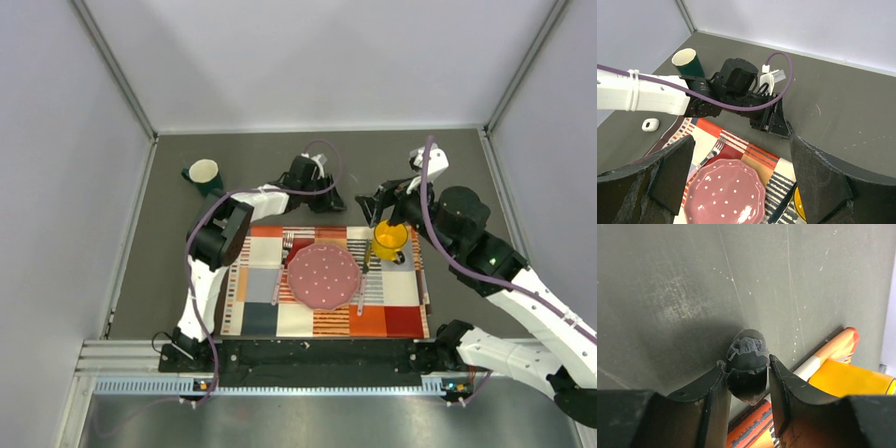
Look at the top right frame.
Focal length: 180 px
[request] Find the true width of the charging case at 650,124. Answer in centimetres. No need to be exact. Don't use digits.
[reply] five centimetres
